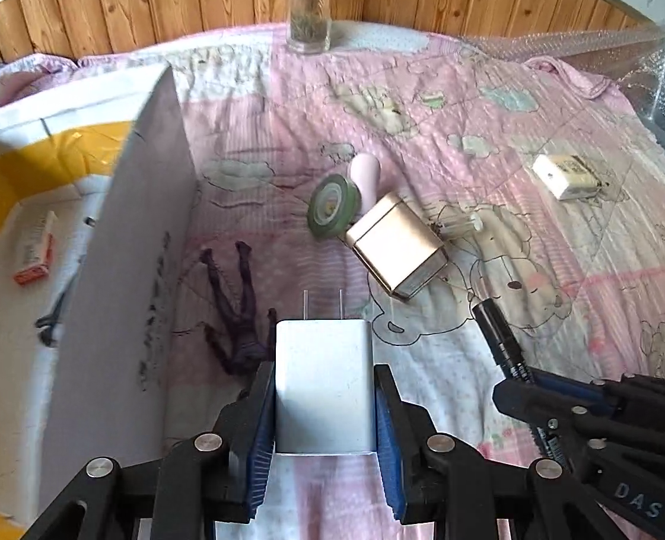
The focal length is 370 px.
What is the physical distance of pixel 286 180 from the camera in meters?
0.317

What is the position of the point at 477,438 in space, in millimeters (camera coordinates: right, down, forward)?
(94, 106, 202)

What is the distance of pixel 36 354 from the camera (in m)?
0.206

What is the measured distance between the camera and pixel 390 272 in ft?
0.738

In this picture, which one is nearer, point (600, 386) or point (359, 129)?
point (600, 386)

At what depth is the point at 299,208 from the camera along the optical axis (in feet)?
0.982

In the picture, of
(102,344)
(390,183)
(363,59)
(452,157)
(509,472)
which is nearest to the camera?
(509,472)

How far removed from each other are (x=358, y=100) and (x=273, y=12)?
0.922 ft

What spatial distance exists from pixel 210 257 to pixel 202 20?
497 mm

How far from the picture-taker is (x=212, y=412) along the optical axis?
20.2 cm

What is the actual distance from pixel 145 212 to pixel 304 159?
18.3 cm

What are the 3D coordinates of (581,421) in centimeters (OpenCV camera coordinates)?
(10.1, 6.0, 11.3)

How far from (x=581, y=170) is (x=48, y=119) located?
0.531 meters

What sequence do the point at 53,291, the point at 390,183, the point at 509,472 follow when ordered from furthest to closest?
the point at 390,183, the point at 53,291, the point at 509,472

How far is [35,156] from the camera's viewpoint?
0.806 ft

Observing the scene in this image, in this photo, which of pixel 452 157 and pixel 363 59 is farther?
pixel 363 59

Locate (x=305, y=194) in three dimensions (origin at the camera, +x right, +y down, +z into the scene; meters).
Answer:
(-0.023, -0.065, 0.310)

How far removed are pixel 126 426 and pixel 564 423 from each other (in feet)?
0.650

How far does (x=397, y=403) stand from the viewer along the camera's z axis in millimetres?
96

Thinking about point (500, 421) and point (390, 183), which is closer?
point (500, 421)

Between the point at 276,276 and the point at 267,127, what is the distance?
0.622 ft

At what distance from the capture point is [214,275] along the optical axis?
0.258 metres

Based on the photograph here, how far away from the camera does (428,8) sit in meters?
0.501
